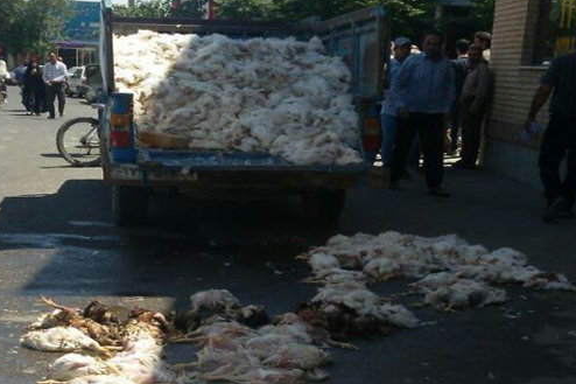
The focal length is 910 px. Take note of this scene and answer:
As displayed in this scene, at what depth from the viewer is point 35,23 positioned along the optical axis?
76160 millimetres

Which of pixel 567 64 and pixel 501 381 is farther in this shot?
pixel 567 64

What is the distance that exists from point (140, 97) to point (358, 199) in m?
3.12

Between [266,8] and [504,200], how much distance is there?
49.3 feet

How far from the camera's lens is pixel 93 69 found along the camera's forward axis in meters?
11.6

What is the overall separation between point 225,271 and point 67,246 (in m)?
1.60

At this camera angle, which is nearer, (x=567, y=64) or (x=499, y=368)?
(x=499, y=368)

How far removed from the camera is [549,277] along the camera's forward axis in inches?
258

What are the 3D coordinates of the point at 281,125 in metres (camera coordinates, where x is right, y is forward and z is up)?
(-0.06, 8.22, 0.60)

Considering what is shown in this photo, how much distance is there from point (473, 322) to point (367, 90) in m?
3.32

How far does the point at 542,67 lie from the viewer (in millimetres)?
11480

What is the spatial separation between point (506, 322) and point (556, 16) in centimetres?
710

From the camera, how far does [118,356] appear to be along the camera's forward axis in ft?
15.6

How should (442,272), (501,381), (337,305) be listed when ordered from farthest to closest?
(442,272), (337,305), (501,381)

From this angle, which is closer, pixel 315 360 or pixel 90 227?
pixel 315 360

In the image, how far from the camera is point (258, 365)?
458 centimetres

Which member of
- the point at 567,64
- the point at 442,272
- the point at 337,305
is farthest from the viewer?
the point at 567,64

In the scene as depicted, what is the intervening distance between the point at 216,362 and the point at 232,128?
148 inches

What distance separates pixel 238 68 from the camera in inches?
356

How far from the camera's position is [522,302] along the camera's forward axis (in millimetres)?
6100

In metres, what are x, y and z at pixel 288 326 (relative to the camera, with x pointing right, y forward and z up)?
(0.00, 5.14, -0.76)

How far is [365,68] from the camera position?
859 centimetres

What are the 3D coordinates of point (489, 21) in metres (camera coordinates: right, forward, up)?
(4.67, 21.11, 3.95)
